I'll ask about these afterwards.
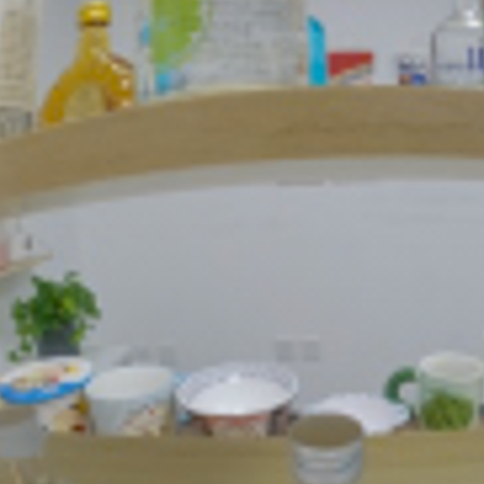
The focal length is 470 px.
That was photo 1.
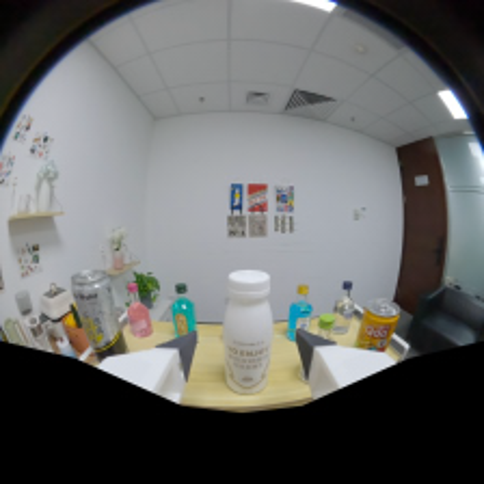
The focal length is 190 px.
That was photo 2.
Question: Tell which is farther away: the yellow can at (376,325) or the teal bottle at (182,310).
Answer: teal bottle

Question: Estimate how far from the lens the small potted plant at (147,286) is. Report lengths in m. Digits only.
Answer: 1.274

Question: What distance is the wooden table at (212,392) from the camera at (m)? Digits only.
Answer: 0.173

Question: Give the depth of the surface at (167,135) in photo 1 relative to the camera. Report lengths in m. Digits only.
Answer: 0.068

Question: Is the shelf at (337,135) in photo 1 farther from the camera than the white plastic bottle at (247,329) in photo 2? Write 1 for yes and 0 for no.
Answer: 0

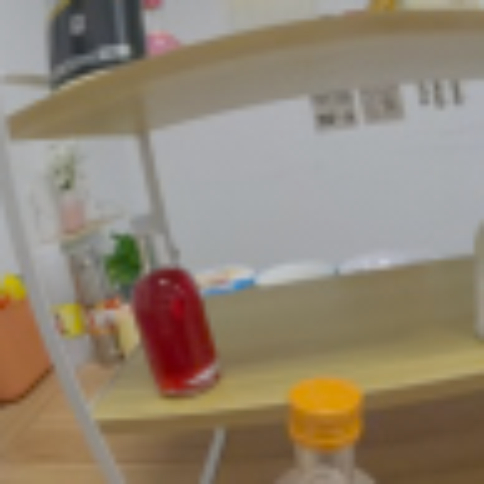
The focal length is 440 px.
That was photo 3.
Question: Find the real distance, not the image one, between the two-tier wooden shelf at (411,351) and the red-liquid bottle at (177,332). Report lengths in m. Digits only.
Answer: 0.126

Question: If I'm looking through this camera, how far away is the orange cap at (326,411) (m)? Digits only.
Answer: 0.081

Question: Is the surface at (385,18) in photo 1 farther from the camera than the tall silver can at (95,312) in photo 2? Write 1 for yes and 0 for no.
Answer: 1

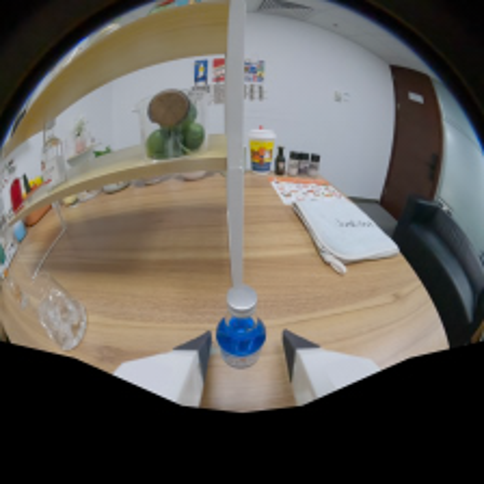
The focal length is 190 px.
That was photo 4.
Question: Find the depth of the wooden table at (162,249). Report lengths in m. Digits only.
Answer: 0.290

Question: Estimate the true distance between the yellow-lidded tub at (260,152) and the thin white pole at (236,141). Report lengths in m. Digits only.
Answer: 0.462

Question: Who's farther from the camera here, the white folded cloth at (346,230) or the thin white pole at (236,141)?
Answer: white folded cloth

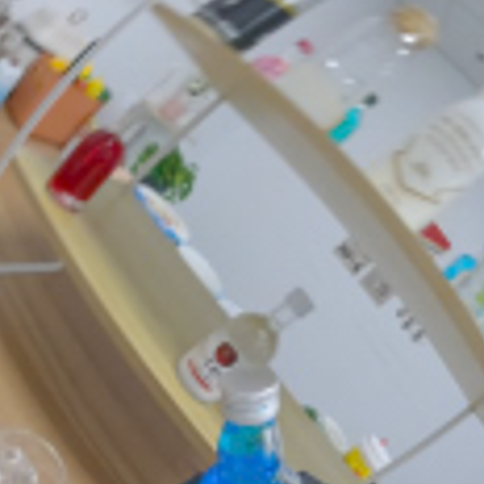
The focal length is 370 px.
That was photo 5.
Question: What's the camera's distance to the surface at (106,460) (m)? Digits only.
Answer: 0.296

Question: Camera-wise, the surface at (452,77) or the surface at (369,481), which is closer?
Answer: surface at (369,481)

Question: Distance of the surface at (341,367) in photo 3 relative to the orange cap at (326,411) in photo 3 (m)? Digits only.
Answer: 0.150

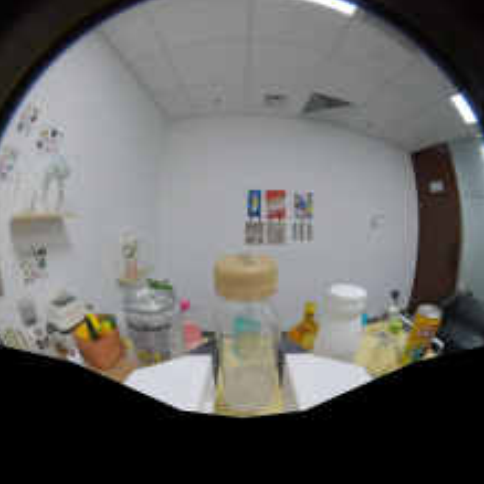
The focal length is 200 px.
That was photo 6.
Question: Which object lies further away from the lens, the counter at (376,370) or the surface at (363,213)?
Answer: surface at (363,213)

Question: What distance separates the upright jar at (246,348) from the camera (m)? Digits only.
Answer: 0.092

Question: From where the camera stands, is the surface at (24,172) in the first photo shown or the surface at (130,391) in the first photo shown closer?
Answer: surface at (24,172) in the first photo shown

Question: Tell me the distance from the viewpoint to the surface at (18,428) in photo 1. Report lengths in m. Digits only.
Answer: 0.119

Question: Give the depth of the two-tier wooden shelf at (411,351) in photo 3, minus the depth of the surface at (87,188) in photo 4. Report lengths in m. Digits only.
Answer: 0.093

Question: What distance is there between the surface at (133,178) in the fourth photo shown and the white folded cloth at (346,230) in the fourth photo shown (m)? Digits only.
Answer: 0.335

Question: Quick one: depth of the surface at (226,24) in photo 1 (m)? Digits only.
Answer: 0.083

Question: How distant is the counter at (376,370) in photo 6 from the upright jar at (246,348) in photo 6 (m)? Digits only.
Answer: 0.210

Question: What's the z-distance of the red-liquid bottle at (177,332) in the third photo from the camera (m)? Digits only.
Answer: 0.219

